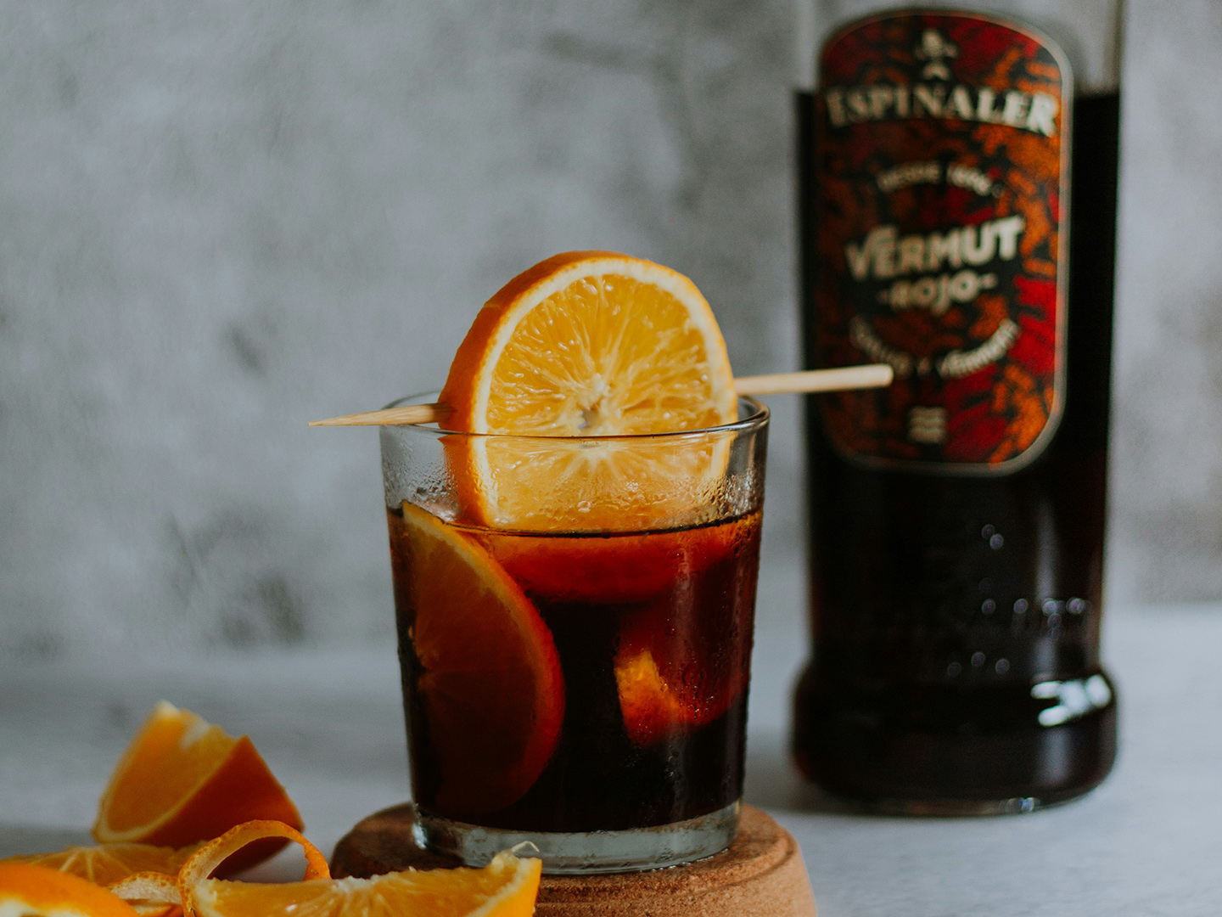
The width of the orange slice garnish @ (475, 666) is 1.2 in.
Measured across, the red and black label artwork @ (944, 239) comes to 2.5 in.
Based on the photo, the length of the glass rim @ (735, 427) is estimated at 3.3 in.
From the camera's viewpoint, the closer of the orange slice garnish @ (475, 666) and the red and black label artwork @ (944, 239) is the orange slice garnish.
